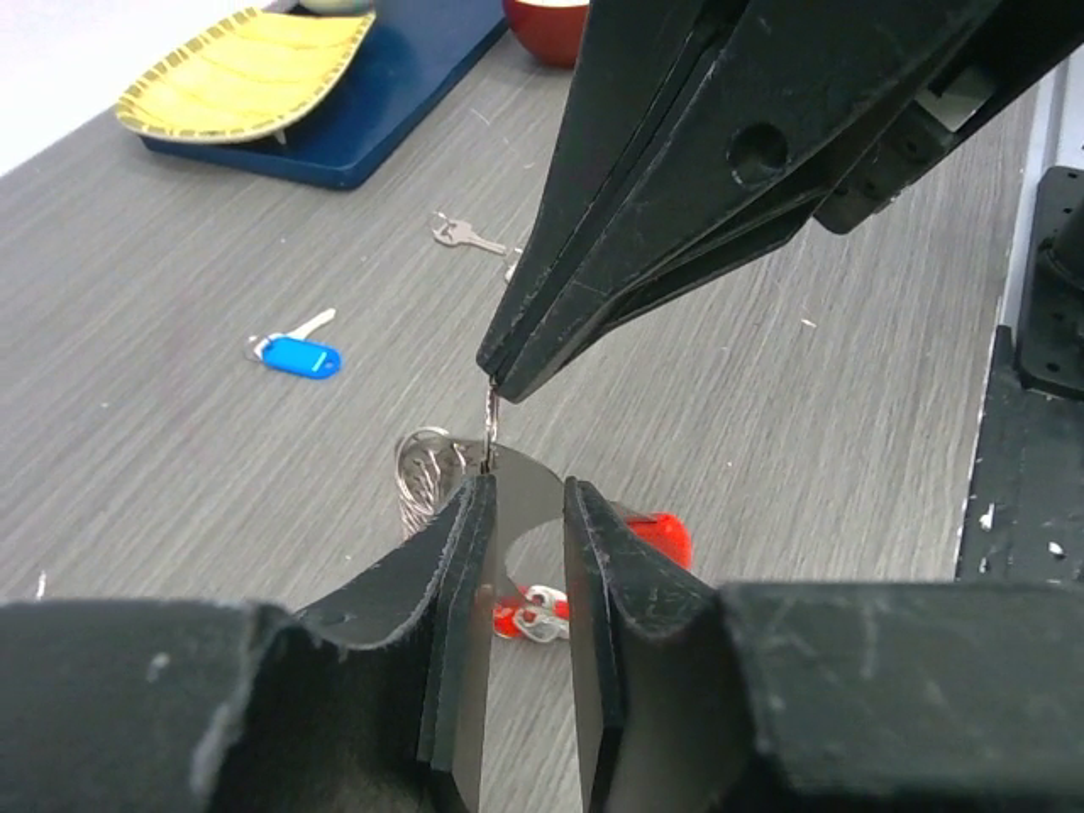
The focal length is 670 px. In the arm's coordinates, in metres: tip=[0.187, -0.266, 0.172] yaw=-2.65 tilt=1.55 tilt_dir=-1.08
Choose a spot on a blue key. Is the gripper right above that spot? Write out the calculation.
Blue key: pixel (302, 356)
Spot straight below the gripper: (565, 691)
Gap right in the picture ≈ -0.146 m
Gap up in the picture ≈ 0.185 m
Picture right, in the arm's axes = (cos(yaw), sin(yaw)) = (cos(-2.65), sin(-2.65)) = (-0.882, -0.472)
Picture up, in the arm's axes = (-sin(yaw), cos(yaw)) = (0.472, -0.882)
Move = gap right × picture right + gap up × picture up = -0.146 × (-0.882, -0.472) + 0.185 × (0.472, -0.882) = (0.216, -0.094) m
Goal = tip + move = (0.187, -0.266) + (0.216, -0.094) = (0.403, -0.360) m
Length of the move = √(0.216² + (-0.094)²) = 0.236 m
Lined up (within 0.02 m)? 0.236 ≥ 0.02, so no
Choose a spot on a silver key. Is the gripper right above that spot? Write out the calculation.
Silver key: pixel (461, 234)
Spot straight below the gripper: (565, 691)
Gap right in the picture ≈ -0.060 m
Gap up in the picture ≈ 0.290 m
Picture right, in the arm's axes = (cos(yaw), sin(yaw)) = (cos(-2.65), sin(-2.65)) = (-0.882, -0.472)
Picture up, in the arm's axes = (-sin(yaw), cos(yaw)) = (0.472, -0.882)
Move = gap right × picture right + gap up × picture up = -0.060 × (-0.882, -0.472) + 0.290 × (0.472, -0.882) = (0.190, -0.227) m
Goal = tip + move = (0.187, -0.266) + (0.190, -0.227) = (0.377, -0.493) m
Length of the move = √(0.190² + (-0.227)²) = 0.296 m
Lined up (within 0.02 m)? 0.296 ≥ 0.02, so no
